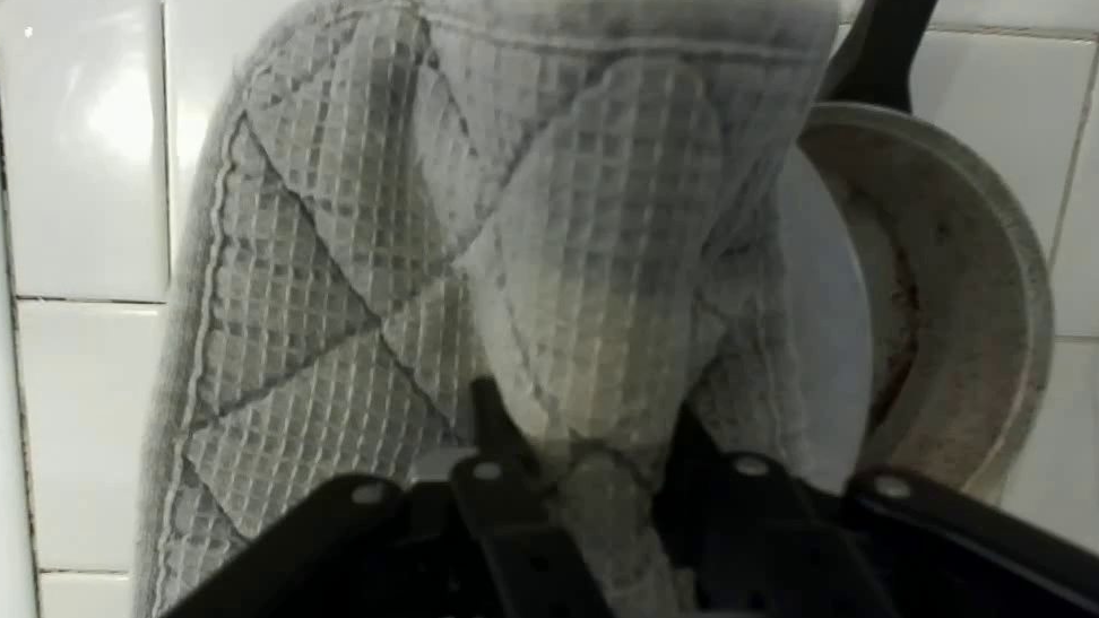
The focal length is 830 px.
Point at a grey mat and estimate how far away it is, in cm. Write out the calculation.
Pixel: (331, 293)
Opposite edges: (174, 286), (795, 330)
Size in the image = sqrt((795 - 174)**2 + (330 - 286)**2) = 623 px
Actual size ~ 12.1 cm
Depth = focal length * actual size / size in the image = 830 * 12.1 / 623 = 16.1 cm
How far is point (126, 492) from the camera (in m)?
0.33
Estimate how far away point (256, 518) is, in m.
0.18
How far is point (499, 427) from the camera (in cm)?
14.4
